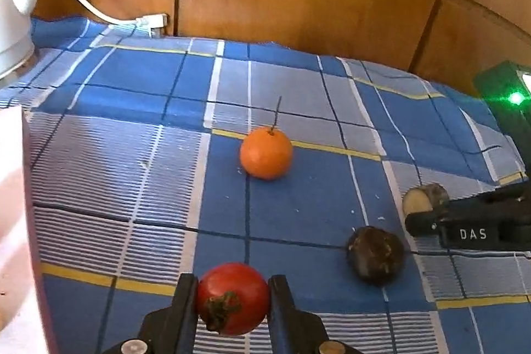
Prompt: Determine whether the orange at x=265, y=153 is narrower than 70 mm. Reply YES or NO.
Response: YES.

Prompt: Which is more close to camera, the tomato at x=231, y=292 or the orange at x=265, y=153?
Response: That would be the tomato.

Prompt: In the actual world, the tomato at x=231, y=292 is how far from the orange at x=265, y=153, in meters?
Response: Around 0.157 m, point to point.

